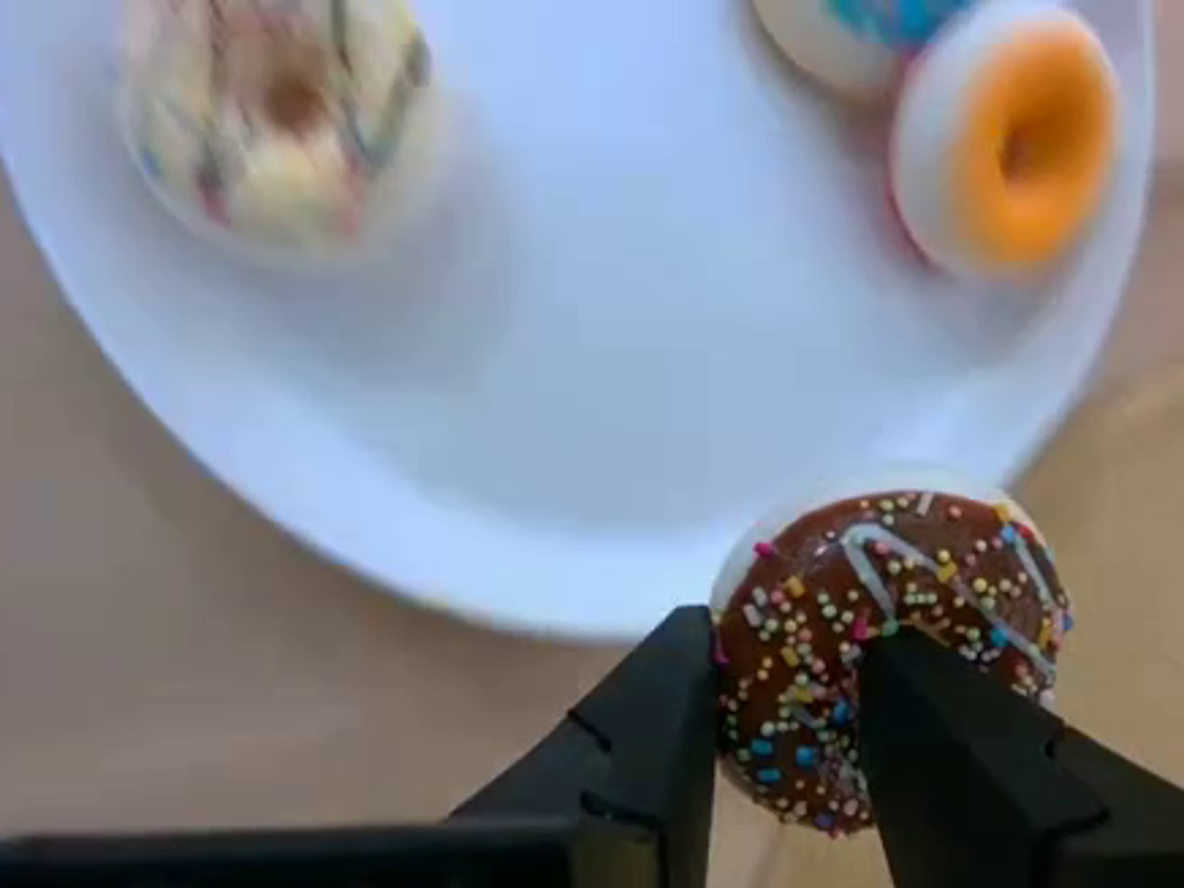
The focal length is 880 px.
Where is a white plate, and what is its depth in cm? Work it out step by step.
Position in the image: (520, 405)
Opposite edges: (85, 320), (1109, 320)
Size in the image = 1109 - 85 = 1024 px
Real size ≈ 17.8 cm
Distance = focal length · real size / size in the image = 880 · 17.8 / 1024 = 15.3 cm
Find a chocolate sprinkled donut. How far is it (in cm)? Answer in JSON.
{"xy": [930, 560], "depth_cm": 9.5}
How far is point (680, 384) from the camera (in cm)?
17.1
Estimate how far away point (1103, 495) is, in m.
0.20
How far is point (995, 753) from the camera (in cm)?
7.0
